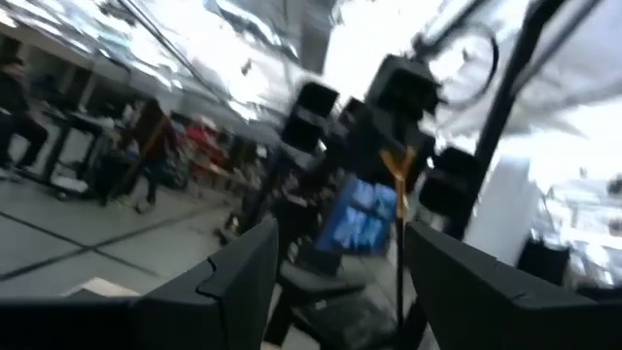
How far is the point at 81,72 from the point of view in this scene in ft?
12.634

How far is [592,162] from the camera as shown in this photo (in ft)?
10.934

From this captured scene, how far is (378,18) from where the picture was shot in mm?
3347

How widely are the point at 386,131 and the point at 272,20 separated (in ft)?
13.349

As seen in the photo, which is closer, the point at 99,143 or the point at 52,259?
the point at 52,259

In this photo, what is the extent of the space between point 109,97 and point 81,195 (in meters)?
1.274

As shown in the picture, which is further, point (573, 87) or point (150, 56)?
point (150, 56)

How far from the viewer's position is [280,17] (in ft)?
12.381

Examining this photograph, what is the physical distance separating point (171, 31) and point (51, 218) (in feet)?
9.400

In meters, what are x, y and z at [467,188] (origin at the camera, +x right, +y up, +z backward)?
(0.143, -0.009, -0.291)

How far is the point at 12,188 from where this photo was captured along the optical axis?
3.000 meters

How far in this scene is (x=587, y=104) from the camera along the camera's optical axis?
9.890ft

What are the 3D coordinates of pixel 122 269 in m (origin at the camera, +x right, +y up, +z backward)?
(-1.503, -0.723, -2.456)

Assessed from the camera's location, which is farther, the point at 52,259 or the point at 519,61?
the point at 52,259

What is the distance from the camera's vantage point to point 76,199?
3.376 metres

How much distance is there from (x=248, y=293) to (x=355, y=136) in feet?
0.696

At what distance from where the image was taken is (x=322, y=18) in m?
3.593
